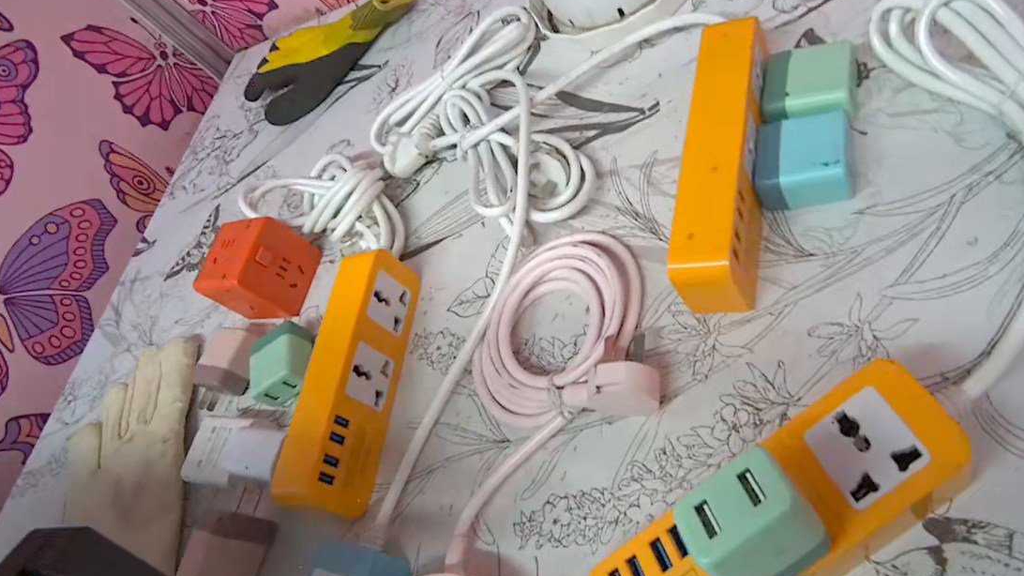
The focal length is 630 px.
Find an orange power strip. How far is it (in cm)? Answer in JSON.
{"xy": [324, 473], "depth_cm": 36.9}
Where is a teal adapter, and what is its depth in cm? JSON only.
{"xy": [749, 527], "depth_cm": 20.6}
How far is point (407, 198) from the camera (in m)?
0.523
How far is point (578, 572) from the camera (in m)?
0.310
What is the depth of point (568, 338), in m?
0.379
